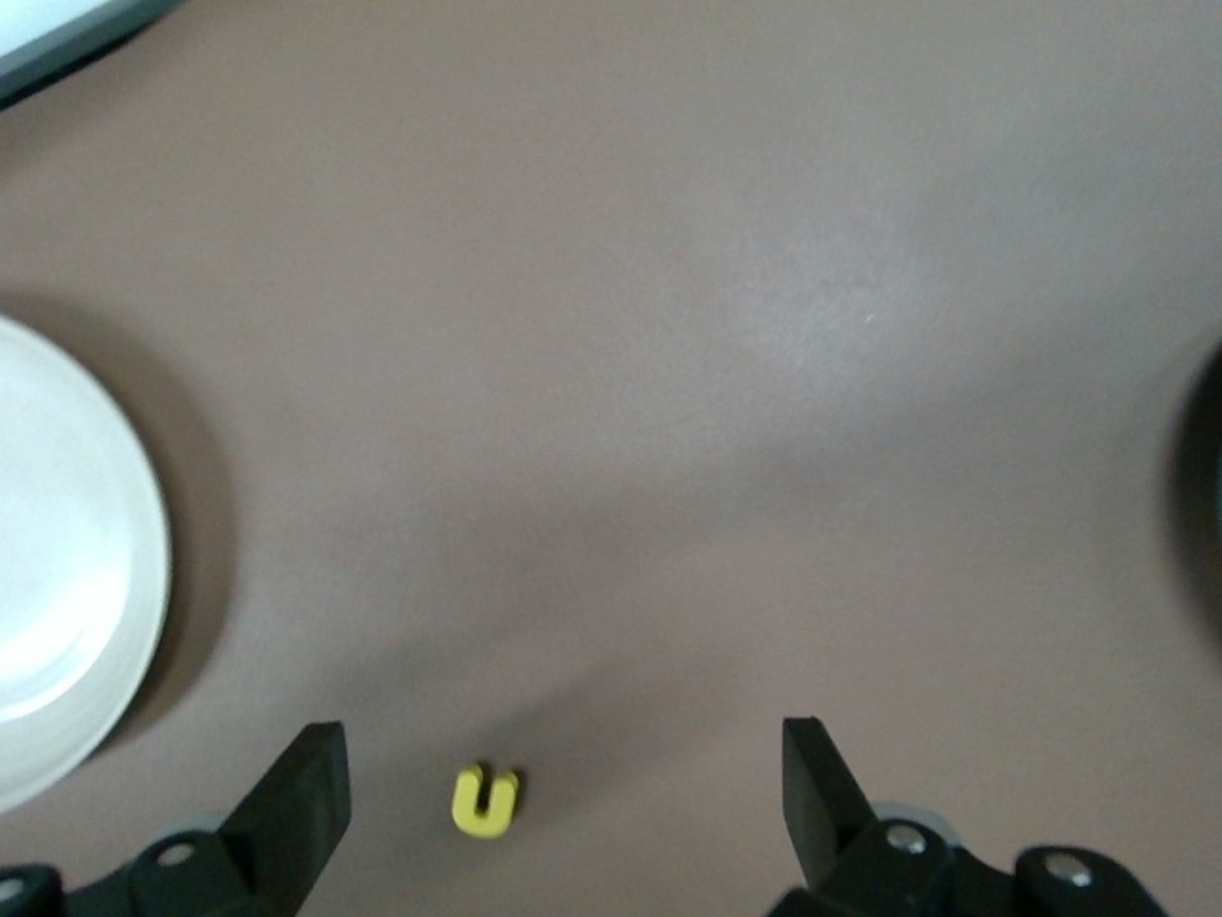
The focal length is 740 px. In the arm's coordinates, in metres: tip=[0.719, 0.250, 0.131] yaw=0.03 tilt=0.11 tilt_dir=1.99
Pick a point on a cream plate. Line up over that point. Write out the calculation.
Cream plate: pixel (83, 511)
Going straight down, the gripper lands at: (599, 606)
Error right in the picture ~ -0.207 m
Error up in the picture ~ 0.041 m
Picture right, in the arm's axes = (cos(yaw), sin(yaw)) = (cos(0.03), sin(0.03)) = (1.000, 0.030)
Picture up, in the arm's axes = (-sin(yaw), cos(yaw)) = (-0.030, 1.000)
Move = error right * picture right + error up * picture up = -0.207 * (1.000, 0.030) + 0.041 * (-0.030, 1.000) = (-0.208, 0.035) m
Target = tip + move = (0.719, 0.250) + (-0.208, 0.035) = (0.511, 0.285) m
Length of the move = sqrt((-0.208)**2 + 0.035**2) = 0.211 m
Lined up before the move (within 0.02 m)? 0.211 >= 0.02, so no
